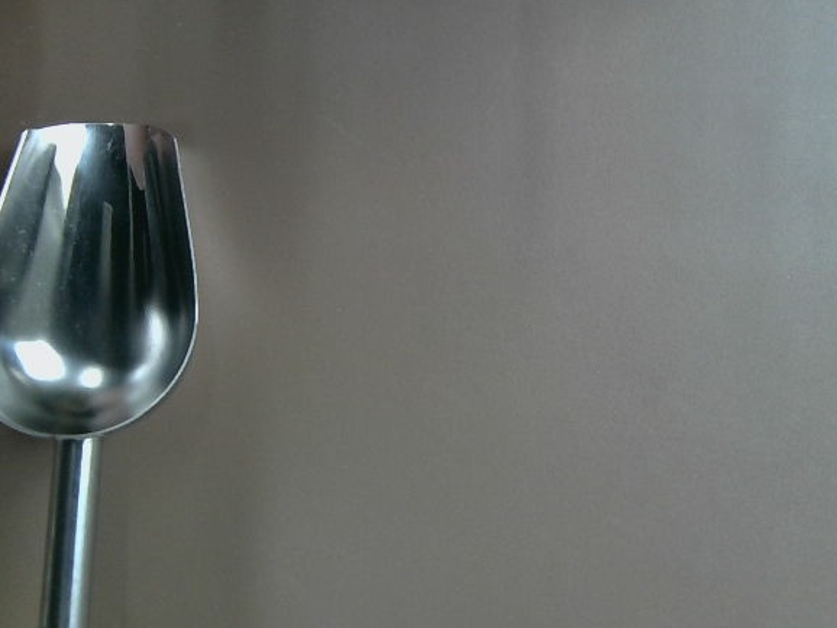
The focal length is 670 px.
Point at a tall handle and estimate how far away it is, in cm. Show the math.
Pixel: (77, 457)
Endpoints: (50, 530), (93, 534)
Span in the image = sqrt((93 - 50)**2 + (534 - 530)**2) = 43 px
Actual span ~ 1.7 cm
Depth = focal length * actual span / span in the image = 670 * 1.7 / 43 = 26.5 cm
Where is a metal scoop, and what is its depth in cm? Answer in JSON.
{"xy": [77, 332], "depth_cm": 29.9}
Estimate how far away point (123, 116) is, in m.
0.33
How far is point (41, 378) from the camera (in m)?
0.29
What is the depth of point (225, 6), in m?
0.33
